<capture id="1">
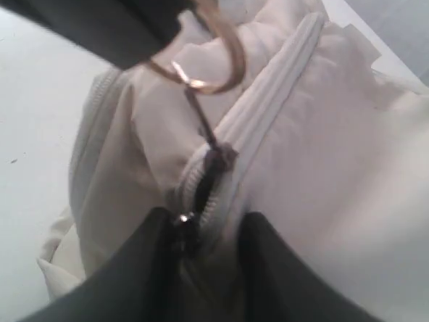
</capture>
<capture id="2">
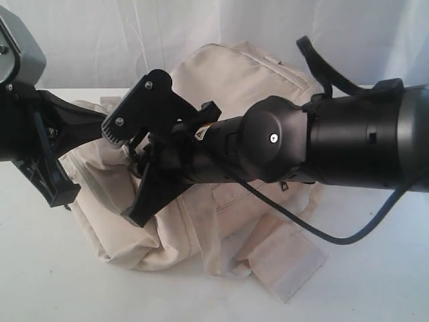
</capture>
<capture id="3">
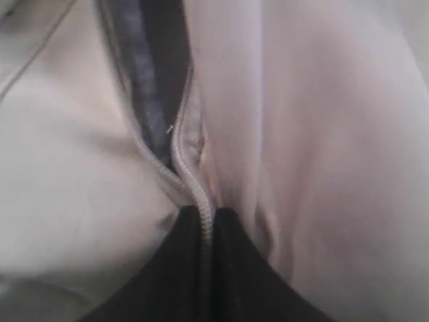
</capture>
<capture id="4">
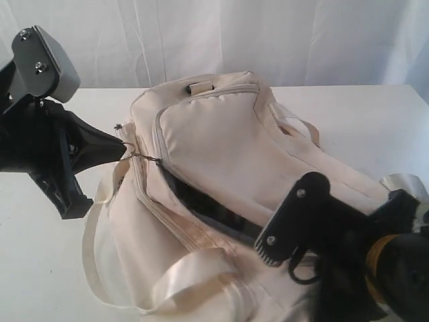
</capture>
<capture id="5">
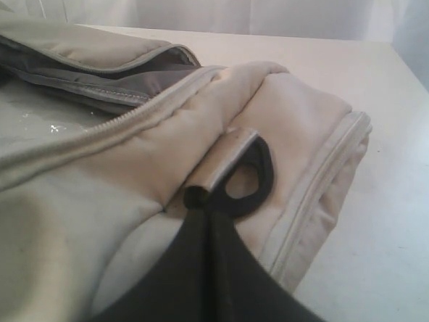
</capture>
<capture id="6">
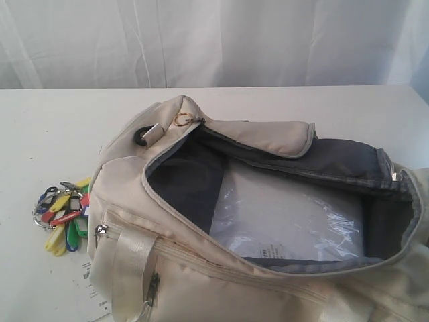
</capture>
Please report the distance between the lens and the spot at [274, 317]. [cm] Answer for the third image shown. 7 centimeters
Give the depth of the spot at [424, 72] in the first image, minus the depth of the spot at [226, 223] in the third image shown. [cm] 47 centimeters
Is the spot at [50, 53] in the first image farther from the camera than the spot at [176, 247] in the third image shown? yes
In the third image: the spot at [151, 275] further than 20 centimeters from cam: no
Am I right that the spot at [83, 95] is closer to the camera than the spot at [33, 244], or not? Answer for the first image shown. no
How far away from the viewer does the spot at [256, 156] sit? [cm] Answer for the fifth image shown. 16 centimeters
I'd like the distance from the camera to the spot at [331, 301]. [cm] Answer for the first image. 7 centimeters
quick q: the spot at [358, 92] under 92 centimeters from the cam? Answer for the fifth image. yes
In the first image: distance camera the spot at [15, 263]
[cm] 25 centimeters
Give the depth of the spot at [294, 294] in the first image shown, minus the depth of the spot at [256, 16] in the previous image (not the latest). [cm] -65 centimeters
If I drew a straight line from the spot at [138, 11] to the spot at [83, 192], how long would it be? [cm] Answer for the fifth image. 73 centimeters
